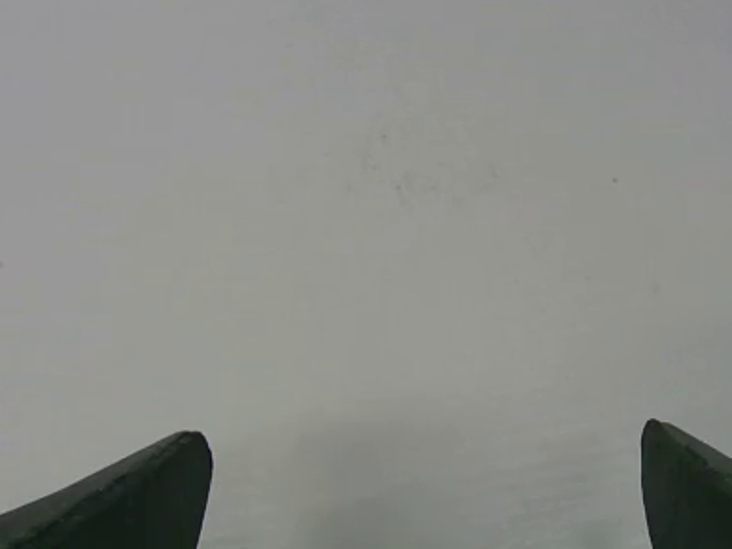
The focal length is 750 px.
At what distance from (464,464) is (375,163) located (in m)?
0.109

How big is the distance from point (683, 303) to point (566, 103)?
8.7 centimetres

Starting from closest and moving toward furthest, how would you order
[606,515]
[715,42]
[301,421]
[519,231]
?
[606,515] < [301,421] < [519,231] < [715,42]

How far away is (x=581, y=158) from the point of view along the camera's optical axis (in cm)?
24.5

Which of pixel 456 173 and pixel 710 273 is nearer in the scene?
pixel 710 273

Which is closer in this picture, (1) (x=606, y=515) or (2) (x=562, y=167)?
(1) (x=606, y=515)

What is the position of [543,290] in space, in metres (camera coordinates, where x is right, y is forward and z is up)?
(0.053, 0.218, -0.005)

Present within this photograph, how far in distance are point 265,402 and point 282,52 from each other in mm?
143

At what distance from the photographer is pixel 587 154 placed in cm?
24.5

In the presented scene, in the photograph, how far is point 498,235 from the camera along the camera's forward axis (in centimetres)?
23.2

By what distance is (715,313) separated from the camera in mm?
206

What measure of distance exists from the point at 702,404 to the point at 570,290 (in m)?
0.050

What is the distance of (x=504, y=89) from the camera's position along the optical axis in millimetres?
267

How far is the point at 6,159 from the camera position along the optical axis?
0.278 meters

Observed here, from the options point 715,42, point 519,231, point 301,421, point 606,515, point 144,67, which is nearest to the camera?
point 606,515

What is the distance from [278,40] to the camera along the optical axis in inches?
11.65

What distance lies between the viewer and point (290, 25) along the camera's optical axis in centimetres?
30.0

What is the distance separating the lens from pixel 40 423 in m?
0.217

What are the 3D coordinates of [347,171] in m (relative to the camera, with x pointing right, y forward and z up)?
(-0.006, 0.255, 0.034)

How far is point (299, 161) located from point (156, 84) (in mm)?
70

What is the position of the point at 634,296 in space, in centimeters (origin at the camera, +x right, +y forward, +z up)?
(7.9, 21.3, -0.6)

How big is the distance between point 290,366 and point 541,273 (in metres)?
0.079

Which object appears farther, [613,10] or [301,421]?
[613,10]
